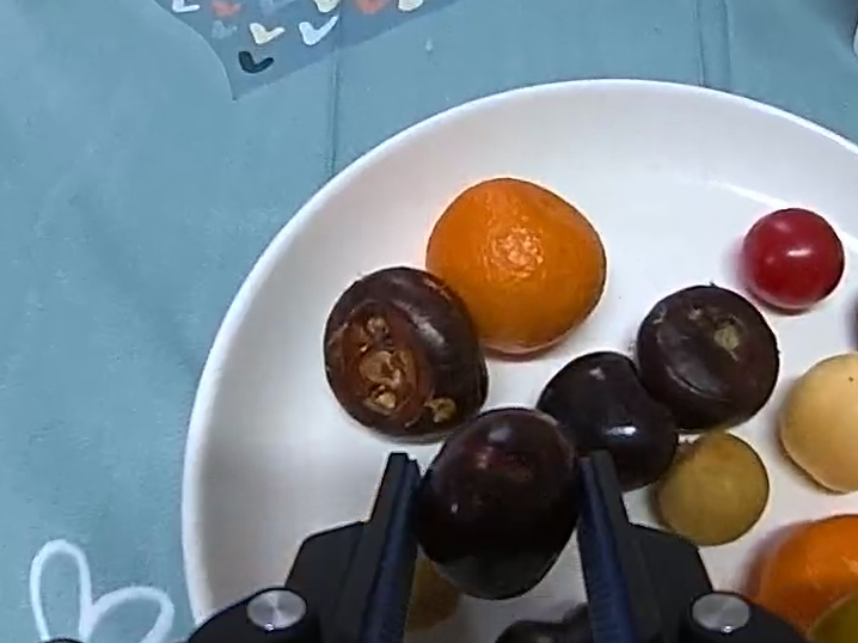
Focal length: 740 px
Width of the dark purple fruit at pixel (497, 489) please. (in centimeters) Approximately 2.5 cm.
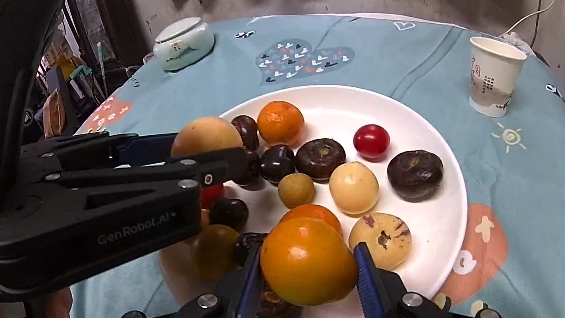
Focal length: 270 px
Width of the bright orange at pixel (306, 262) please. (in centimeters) Approximately 3.6 cm.
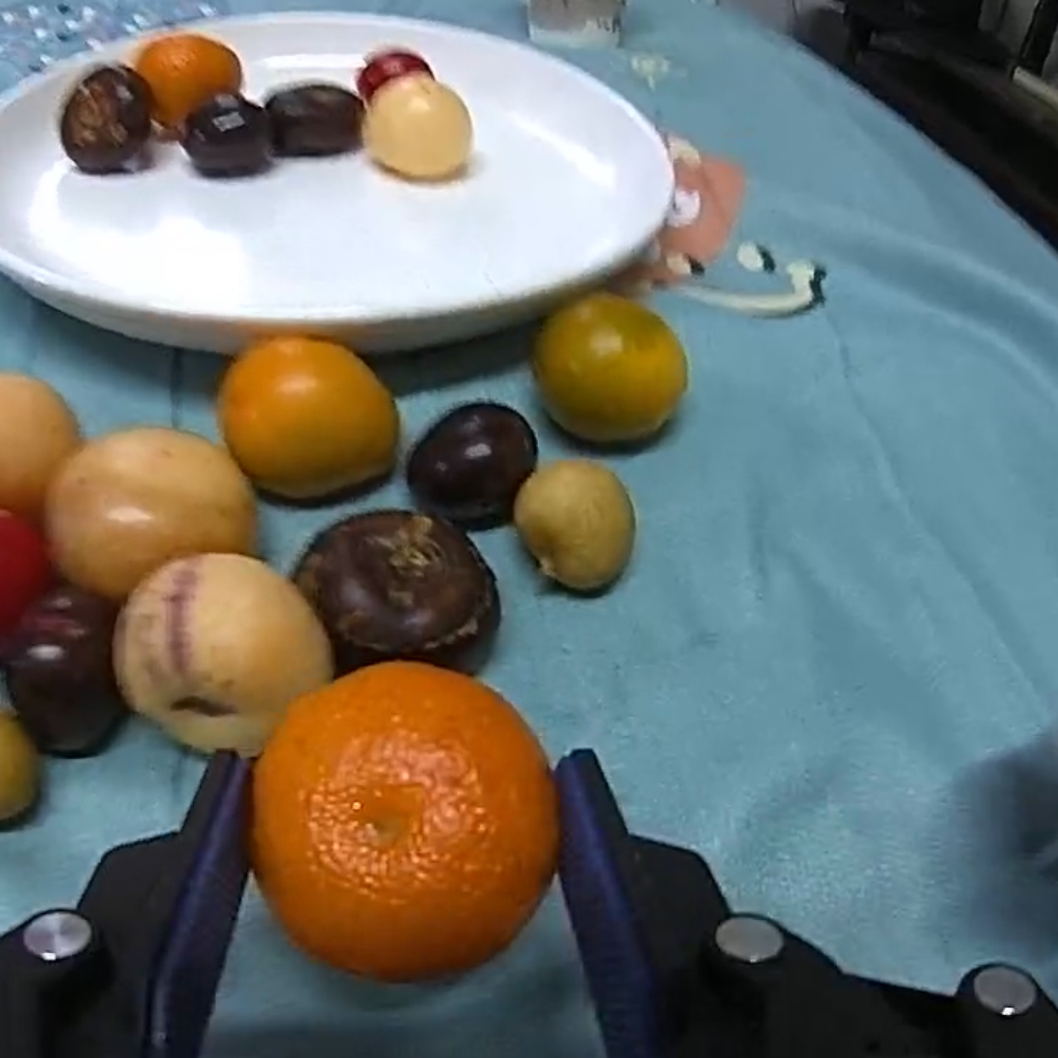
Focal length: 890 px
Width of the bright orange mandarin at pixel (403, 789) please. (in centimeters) Approximately 3.9 cm.
